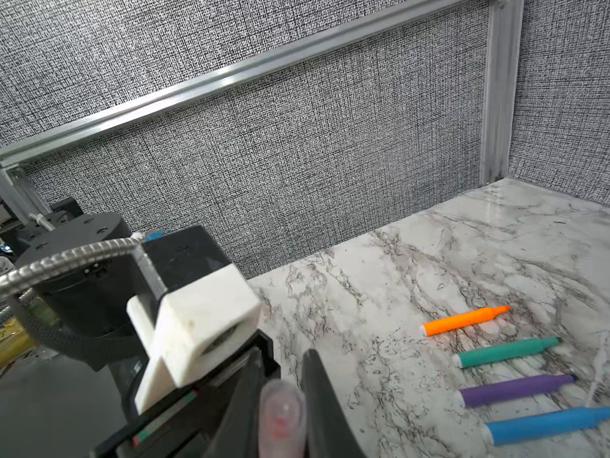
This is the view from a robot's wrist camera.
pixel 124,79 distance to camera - 0.434 m.
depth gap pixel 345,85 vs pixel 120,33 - 0.134 m.
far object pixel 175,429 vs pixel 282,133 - Pixel 282,133.
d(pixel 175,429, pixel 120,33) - 0.559 m.
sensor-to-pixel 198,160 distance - 0.522 m.
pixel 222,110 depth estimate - 0.497 m.
